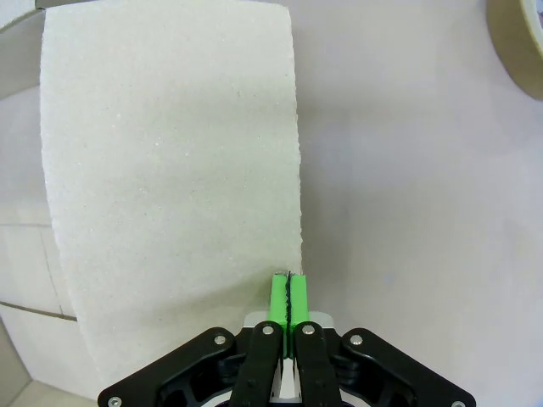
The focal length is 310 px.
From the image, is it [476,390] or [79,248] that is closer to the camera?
[79,248]

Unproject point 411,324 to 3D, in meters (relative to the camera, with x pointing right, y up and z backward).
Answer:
(0.113, -0.093, -0.222)

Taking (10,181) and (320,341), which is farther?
(10,181)

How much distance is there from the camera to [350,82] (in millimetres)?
188

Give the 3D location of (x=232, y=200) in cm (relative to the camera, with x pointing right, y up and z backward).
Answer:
(-1.8, 0.4, -13.7)

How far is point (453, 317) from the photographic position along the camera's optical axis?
219mm

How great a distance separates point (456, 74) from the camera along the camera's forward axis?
0.180m

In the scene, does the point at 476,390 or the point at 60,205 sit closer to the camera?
the point at 60,205

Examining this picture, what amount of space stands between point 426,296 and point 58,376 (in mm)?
402

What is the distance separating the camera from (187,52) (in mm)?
116

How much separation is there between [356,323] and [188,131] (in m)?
0.187

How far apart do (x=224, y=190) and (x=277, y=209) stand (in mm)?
27

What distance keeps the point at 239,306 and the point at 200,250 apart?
0.036 meters

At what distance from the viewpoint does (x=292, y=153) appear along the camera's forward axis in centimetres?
14.3

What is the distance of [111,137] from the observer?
0.365 ft

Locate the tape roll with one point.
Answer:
(522, 35)

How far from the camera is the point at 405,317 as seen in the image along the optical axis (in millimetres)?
221

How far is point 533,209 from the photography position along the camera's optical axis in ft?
0.642
